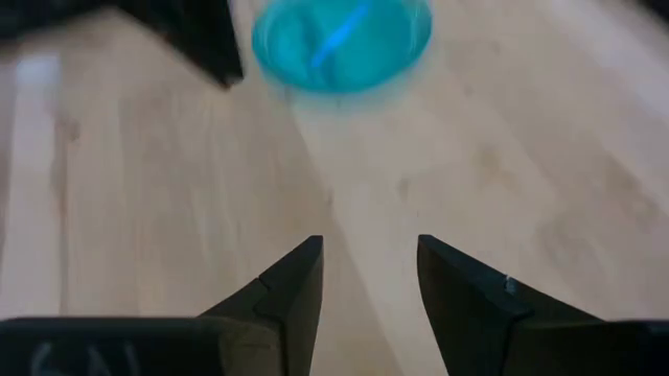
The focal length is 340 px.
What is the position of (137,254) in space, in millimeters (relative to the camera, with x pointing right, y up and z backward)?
(-135, -43, -228)

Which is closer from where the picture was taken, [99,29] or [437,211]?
[437,211]

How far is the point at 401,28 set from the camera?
296 millimetres

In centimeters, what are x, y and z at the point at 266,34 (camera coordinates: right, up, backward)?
(-6.4, 14.1, -30.6)

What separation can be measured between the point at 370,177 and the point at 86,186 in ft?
0.71

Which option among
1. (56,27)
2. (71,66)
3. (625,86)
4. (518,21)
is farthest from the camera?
(56,27)

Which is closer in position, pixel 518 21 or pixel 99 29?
pixel 518 21

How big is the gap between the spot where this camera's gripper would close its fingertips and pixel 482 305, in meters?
0.05

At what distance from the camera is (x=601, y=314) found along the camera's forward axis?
0.608 feet

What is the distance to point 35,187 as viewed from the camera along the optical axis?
0.861 ft

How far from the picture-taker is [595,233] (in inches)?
8.06

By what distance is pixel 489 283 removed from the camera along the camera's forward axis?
0.07 meters

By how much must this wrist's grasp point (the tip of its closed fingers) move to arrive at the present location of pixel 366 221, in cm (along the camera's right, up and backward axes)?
(0.9, -0.2, -11.3)

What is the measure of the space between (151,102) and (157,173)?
0.07 m

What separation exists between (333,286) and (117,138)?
21.6cm

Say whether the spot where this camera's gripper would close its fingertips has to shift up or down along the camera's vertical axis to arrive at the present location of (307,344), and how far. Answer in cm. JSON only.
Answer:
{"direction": "down", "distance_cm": 1.8}

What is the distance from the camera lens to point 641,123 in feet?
0.77

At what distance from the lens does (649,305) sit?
18.5cm

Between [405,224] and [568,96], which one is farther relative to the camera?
[568,96]

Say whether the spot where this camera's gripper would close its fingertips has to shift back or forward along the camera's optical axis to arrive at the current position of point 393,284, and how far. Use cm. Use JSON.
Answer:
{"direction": "forward", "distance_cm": 9.4}

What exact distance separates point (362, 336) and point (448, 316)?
0.12 meters

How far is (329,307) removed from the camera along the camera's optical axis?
0.20 meters

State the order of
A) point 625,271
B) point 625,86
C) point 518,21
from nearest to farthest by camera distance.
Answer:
point 625,271
point 625,86
point 518,21

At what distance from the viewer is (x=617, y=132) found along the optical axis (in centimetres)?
23.3

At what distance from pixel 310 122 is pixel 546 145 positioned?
16.9 cm

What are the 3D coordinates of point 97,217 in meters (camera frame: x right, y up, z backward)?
(-0.174, -0.020, -0.245)

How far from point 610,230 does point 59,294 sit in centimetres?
35.4
